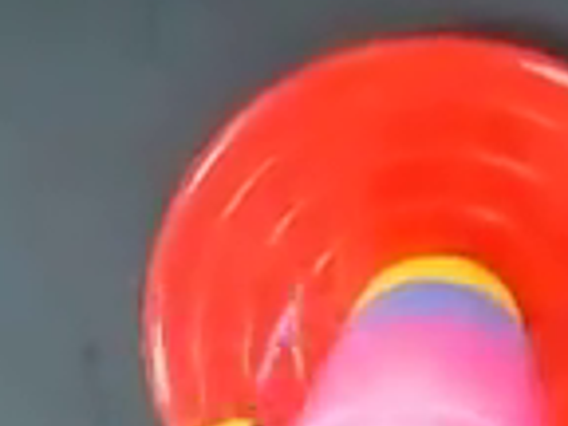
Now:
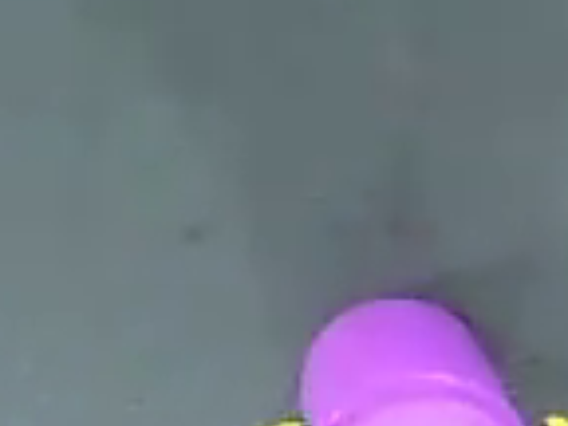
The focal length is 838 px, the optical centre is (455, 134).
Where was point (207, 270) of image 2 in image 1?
out of view
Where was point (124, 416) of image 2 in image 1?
out of view
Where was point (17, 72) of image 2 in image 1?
out of view
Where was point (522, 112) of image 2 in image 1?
out of view
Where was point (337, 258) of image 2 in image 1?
out of view
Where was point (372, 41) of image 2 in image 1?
out of view
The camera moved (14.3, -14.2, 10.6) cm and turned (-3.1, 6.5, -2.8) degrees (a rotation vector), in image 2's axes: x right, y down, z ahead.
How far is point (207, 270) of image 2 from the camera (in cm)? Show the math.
In image 1: out of view, so can't triangulate
Depth ≈ 14.9 cm
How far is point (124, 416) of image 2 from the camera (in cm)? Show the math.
In image 1: out of view, so can't triangulate
Depth ≈ 14.7 cm
